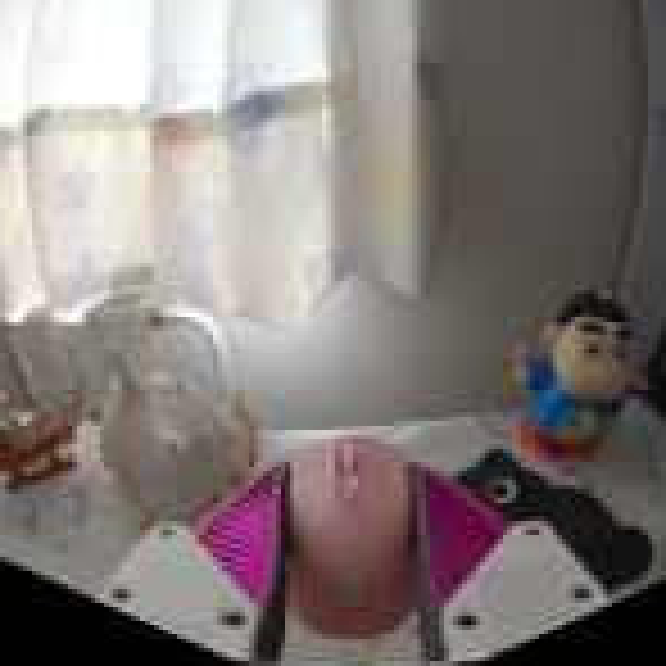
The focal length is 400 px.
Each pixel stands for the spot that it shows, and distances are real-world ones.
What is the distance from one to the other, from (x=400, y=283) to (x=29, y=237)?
0.679 metres

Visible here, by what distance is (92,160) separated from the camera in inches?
20.57

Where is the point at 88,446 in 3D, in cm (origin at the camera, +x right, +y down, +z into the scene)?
(-35.5, 16.6, 47.3)

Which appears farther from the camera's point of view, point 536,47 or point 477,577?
point 536,47

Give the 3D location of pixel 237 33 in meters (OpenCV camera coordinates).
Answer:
(-0.128, -0.373, 0.382)

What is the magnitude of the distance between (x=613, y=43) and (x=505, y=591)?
2.856 ft

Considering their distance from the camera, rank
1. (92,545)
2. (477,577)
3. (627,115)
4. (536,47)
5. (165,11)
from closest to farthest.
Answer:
(477,577)
(92,545)
(165,11)
(536,47)
(627,115)

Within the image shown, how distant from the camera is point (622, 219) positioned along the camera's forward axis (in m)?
0.624

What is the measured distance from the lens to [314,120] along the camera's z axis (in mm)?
456

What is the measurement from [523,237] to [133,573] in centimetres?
73.8

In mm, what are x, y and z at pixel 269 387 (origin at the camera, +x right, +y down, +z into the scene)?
(-129, 110, 791)

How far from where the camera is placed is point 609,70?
0.475 m

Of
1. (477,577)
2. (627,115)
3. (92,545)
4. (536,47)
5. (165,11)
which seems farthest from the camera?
(627,115)

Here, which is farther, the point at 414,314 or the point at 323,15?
the point at 414,314

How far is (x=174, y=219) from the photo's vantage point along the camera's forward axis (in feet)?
1.721

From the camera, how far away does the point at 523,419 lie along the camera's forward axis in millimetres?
525

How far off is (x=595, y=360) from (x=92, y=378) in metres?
0.804

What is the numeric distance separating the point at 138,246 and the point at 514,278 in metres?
0.693

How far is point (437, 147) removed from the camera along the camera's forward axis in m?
0.493

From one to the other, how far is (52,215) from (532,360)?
0.744 m

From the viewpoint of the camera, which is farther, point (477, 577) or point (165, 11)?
point (165, 11)

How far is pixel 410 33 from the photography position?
40.8 centimetres

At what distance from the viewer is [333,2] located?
0.426 m
